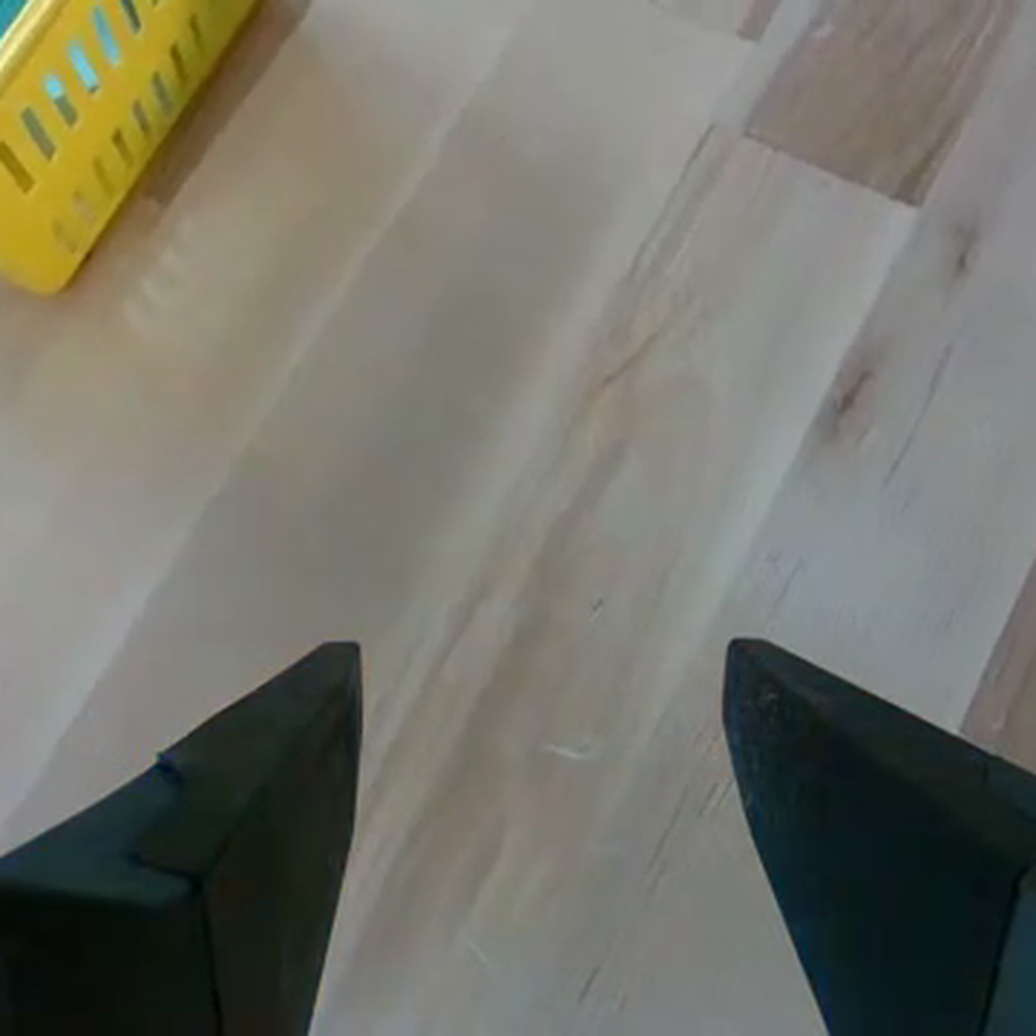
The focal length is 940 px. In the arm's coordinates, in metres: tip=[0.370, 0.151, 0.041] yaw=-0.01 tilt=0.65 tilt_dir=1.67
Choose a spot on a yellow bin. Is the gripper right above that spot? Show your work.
Yellow bin: at (50, 159)
Spot straight below the gripper: (557, 728)
Gap right in the picture ≈ -0.084 m
Gap up in the picture ≈ 0.094 m
Picture right, in the arm's axes = (cos(yaw), sin(yaw)) = (cos(-0.01), sin(-0.01)) = (1.000, -0.010)
Picture up, in the arm's axes = (-sin(yaw), cos(yaw)) = (0.010, 1.000)
Move = gap right * picture right + gap up * picture up = -0.084 * (1.000, -0.010) + 0.094 * (0.010, 1.000) = (-0.083, 0.095) m
Goal = tip + move = (0.370, 0.151) + (-0.083, 0.095) = (0.287, 0.246) m
Length of the move = sqrt((-0.083)^2 + 0.095^2) = 0.126 m
Lined up (within 0.02 m)? 0.126 >= 0.02, so no
